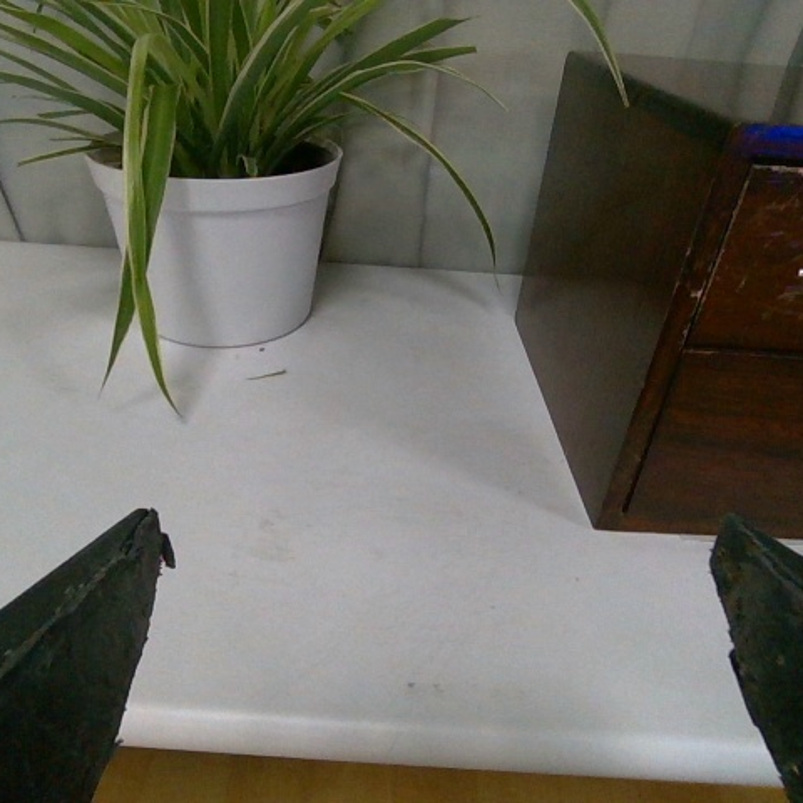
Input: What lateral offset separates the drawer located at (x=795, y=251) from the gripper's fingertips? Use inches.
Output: Probably 6.5 in right.
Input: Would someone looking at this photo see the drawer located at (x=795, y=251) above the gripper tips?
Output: Yes.
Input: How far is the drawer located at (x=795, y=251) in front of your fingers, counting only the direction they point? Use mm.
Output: That'd be 190 mm.
